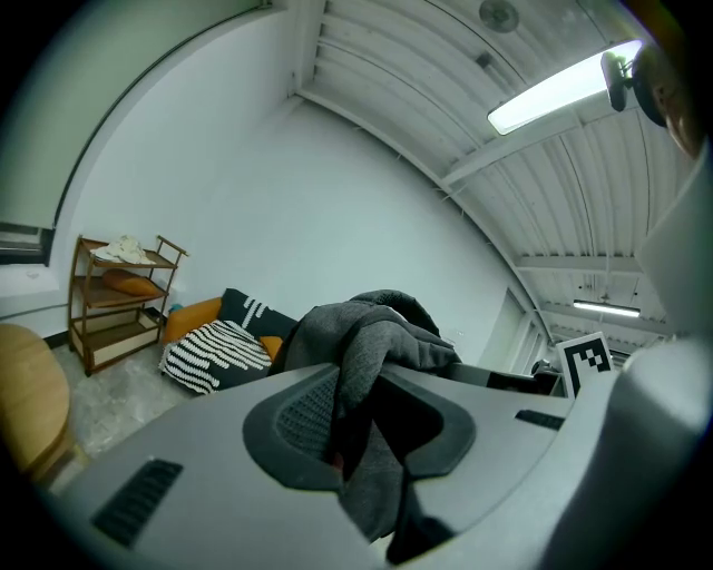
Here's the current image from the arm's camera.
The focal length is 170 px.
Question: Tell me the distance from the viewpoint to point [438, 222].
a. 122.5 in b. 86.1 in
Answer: b. 86.1 in

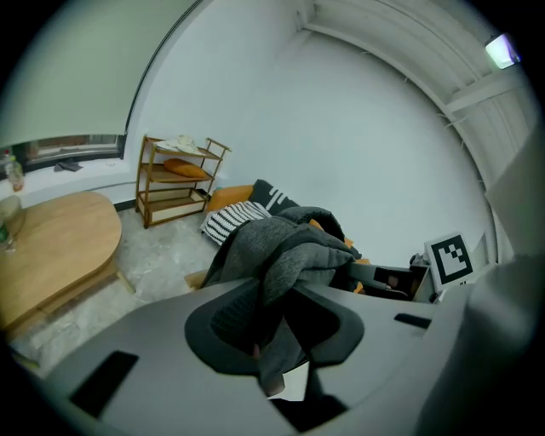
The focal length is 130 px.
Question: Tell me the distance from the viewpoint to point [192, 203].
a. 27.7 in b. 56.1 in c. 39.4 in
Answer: b. 56.1 in

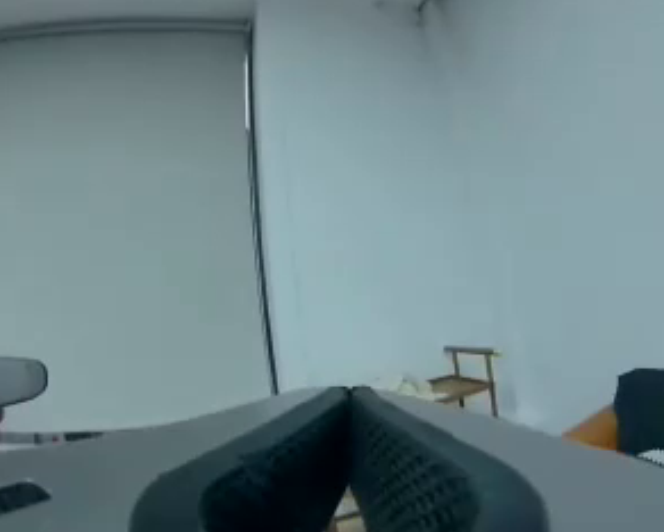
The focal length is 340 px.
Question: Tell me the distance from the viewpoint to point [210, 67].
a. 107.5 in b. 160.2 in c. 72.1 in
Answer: c. 72.1 in

